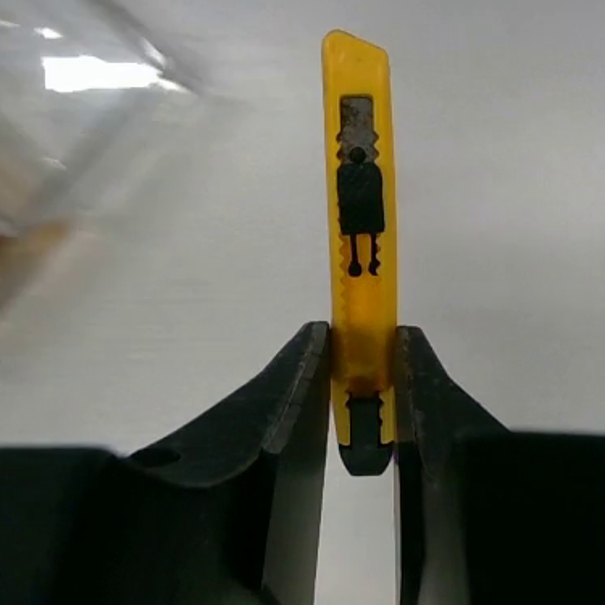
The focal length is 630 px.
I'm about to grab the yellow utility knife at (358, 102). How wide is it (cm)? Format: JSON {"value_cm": 1.4}
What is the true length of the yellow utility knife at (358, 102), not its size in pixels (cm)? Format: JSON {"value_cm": 9.7}
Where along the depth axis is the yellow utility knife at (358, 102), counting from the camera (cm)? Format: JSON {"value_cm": 12.6}
